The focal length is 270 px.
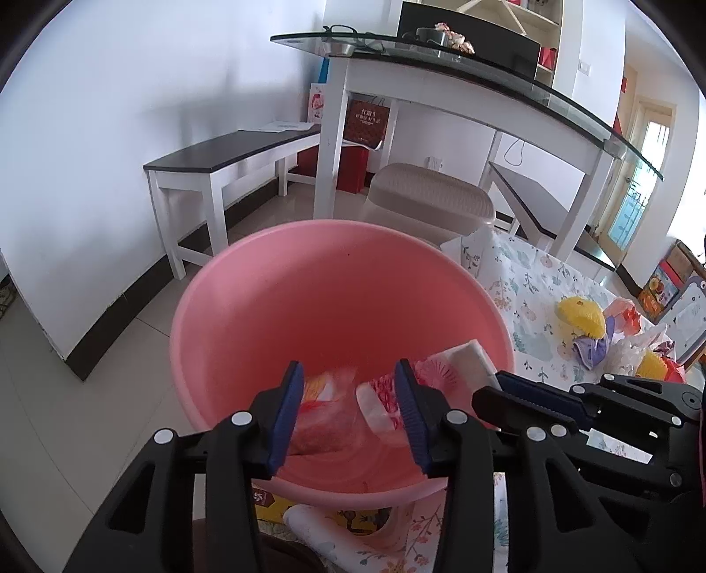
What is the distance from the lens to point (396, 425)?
0.478ft

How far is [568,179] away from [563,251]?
1340 millimetres

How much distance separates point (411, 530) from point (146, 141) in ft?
3.23

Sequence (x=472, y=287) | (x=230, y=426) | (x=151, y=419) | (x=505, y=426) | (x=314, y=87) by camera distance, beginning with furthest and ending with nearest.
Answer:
(x=314, y=87)
(x=151, y=419)
(x=472, y=287)
(x=505, y=426)
(x=230, y=426)

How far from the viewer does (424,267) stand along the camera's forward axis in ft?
0.77

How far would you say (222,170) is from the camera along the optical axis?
1.906 ft

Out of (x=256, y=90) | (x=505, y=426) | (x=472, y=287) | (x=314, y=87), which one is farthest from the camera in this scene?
(x=314, y=87)

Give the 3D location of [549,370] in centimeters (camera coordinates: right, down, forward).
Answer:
(18.3, 6.5, 19.7)

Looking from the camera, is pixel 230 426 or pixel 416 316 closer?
pixel 230 426

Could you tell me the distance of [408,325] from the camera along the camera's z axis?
259mm

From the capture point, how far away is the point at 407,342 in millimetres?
263

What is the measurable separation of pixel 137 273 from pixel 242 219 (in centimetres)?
66.7

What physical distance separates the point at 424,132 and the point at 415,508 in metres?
1.78

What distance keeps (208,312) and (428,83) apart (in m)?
0.53

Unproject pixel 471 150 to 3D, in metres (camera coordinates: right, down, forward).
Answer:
(0.749, -0.928, 1.389)

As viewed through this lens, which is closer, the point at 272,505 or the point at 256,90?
the point at 272,505

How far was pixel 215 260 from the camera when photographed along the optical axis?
0.586 ft

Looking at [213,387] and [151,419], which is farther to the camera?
[151,419]

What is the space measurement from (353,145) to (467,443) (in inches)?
64.67

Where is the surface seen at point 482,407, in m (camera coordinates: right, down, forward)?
(0.063, 0.052, 0.112)

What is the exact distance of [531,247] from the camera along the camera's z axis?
1.135 feet

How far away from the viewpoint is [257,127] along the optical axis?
105.4cm

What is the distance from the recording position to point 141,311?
732 millimetres
